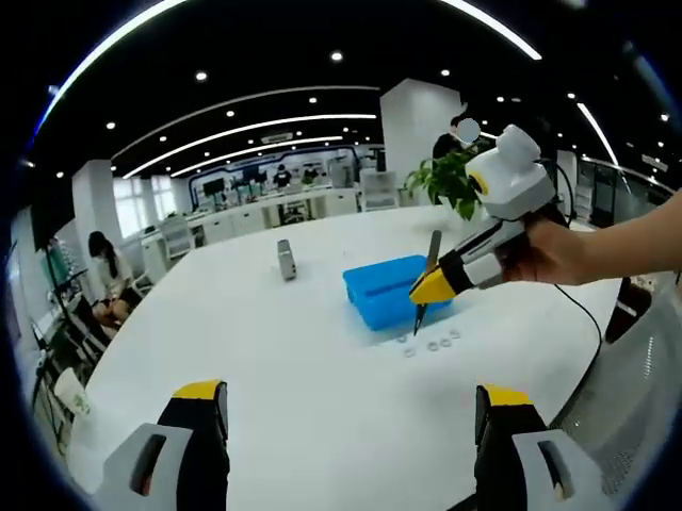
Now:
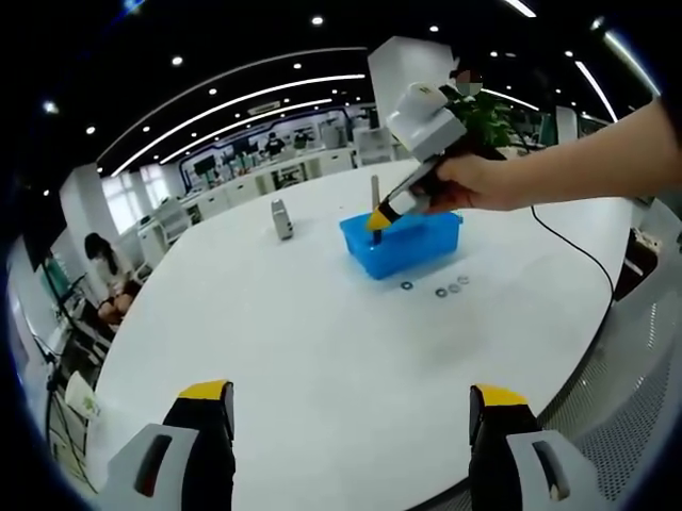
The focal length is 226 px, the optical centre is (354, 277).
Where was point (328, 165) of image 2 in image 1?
[334, 204]
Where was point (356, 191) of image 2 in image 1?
[361, 238]
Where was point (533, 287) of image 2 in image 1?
[521, 342]
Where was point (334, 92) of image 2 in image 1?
[345, 130]
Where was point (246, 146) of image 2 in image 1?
[256, 174]
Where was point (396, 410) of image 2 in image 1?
[385, 451]
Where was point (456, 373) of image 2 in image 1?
[442, 420]
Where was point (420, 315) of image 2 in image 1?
[412, 367]
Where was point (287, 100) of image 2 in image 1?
[299, 133]
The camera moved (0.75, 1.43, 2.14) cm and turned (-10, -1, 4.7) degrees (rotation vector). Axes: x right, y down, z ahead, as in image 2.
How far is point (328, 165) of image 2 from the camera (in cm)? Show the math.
Same point in image 1: (334, 204)
Lens distortion: too large to triangulate
Depth ≈ 243.2 cm
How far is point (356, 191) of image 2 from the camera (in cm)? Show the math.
Same point in image 1: (361, 238)
Lens distortion: small
With the camera's turn undone = (361, 238) rotated by (10, 1, -4.7) degrees = (360, 195)
Shift in x = 360 - 356 = 4 px, too small to triangulate
Depth ≈ 69.8 cm
